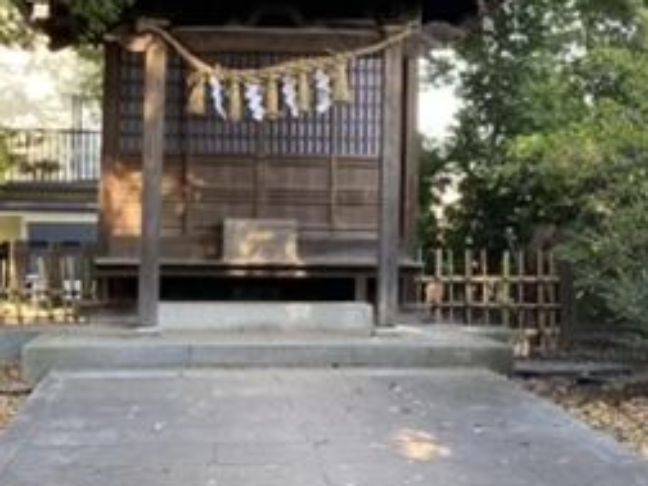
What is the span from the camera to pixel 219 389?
8736 millimetres

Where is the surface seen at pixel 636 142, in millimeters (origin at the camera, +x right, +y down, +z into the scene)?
(2822, -915, 9666)

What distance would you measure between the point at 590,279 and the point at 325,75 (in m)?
3.19

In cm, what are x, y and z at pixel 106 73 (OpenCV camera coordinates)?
(-233, -182, 1128)

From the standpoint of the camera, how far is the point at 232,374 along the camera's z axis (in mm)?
9495

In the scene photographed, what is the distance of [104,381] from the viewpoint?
9110mm

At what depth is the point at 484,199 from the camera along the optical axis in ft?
56.7

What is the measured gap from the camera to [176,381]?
9078 millimetres

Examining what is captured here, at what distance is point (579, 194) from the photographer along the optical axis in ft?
35.5

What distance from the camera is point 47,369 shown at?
967 cm

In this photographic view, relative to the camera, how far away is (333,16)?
1126cm

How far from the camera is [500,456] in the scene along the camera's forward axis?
650cm

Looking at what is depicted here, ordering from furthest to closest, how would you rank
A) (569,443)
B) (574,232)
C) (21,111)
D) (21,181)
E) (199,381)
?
(21,111), (21,181), (574,232), (199,381), (569,443)

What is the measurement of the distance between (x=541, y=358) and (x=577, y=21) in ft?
30.5

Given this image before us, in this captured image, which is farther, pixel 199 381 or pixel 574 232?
pixel 574 232

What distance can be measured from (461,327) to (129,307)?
362 cm

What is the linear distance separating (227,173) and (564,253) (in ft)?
11.7

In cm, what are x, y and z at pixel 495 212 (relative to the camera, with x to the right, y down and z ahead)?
(273, -51, 1712)

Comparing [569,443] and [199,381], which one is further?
[199,381]

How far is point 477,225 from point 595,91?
3086 millimetres

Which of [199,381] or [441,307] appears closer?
[199,381]

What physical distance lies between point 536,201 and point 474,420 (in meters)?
8.62

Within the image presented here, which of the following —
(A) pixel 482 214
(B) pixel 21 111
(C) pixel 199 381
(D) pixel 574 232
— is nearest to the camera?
(C) pixel 199 381
